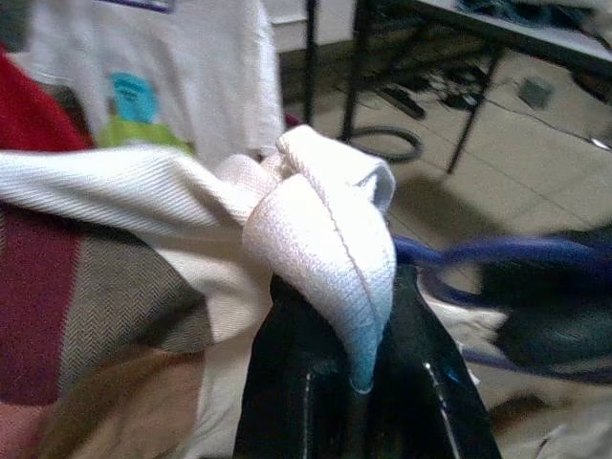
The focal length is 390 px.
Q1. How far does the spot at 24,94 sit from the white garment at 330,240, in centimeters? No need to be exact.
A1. roughly 48 centimeters

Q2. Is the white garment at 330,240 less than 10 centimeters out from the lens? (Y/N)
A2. Y

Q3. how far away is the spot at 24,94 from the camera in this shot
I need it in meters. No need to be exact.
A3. roughly 0.40 meters

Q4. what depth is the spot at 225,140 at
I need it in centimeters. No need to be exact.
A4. roughly 66 centimeters

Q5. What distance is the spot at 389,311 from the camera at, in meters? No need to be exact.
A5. roughly 0.06 meters

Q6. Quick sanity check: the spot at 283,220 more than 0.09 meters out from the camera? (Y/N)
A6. N

